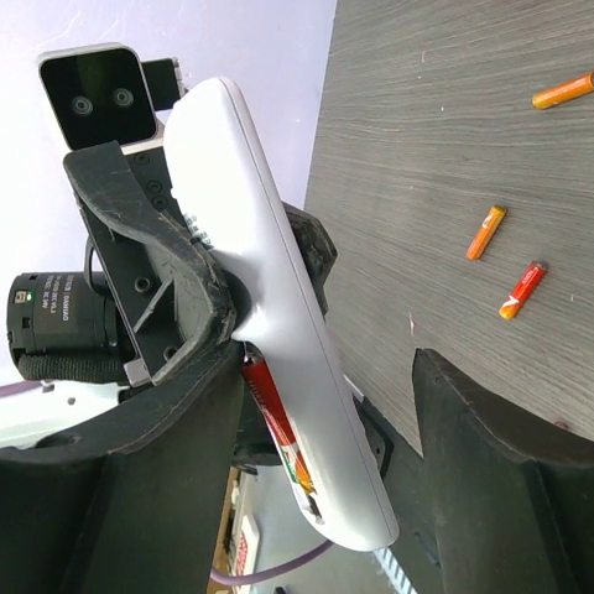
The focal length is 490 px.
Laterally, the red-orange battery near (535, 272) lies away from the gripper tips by 12.5 cm right.
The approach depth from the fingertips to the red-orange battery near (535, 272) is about 12.3 cm.
